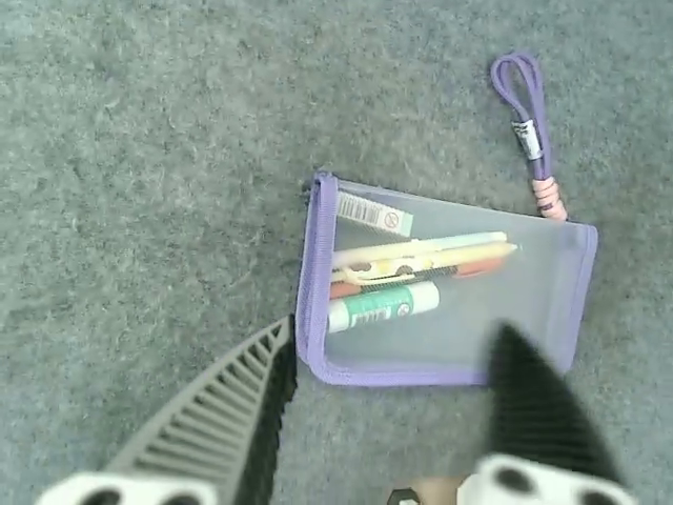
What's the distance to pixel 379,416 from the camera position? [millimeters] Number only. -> 310
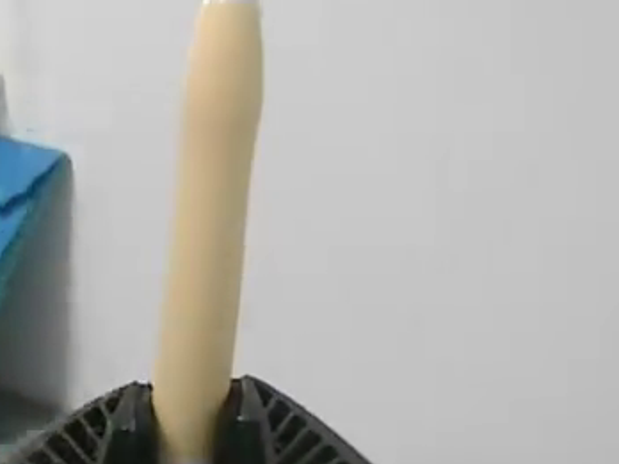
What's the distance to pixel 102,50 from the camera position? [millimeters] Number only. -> 575
